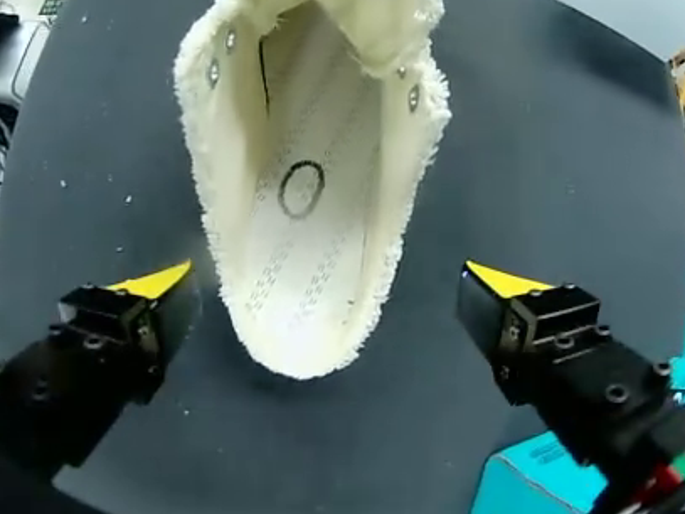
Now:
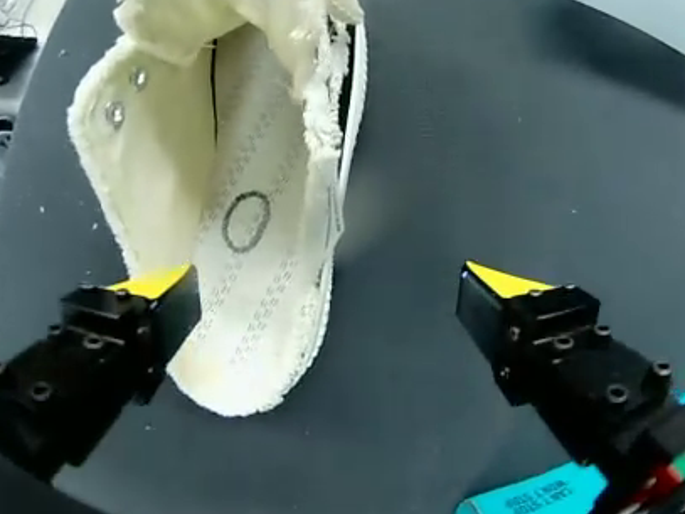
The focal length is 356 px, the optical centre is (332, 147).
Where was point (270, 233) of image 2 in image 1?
[324, 201]
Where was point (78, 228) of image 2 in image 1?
[104, 205]
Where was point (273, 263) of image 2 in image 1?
[329, 229]
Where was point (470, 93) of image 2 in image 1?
[488, 83]
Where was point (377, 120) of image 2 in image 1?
hidden
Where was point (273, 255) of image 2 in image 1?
[328, 221]
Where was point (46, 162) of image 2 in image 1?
[66, 134]
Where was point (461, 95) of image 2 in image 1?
[481, 84]
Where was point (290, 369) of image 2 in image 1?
[365, 327]
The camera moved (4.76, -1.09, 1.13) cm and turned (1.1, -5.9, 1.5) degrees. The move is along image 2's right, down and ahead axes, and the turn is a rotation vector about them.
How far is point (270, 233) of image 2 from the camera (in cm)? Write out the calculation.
In image 1: (324, 201)
Lens distortion: small
With the camera's turn undone = (324, 201) rotated by (-1.1, 5.9, -1.5) degrees = (362, 208)
Shift in x = 362 - 270 = 92 px
Pixels from centre = 362 - 332 = 30 px
Depth = (focal length * move right - pixels from centre * move ahead) / shift = (356 * 4.76 - 30 * 1.13) / 92 = (1694.56 - 33.9) / 92 = 1660.66 / 92 = 18.1 cm
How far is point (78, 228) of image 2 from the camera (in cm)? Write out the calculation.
In image 1: (104, 205)
Lens distortion: too large to triangulate
Depth: about 17.8 cm
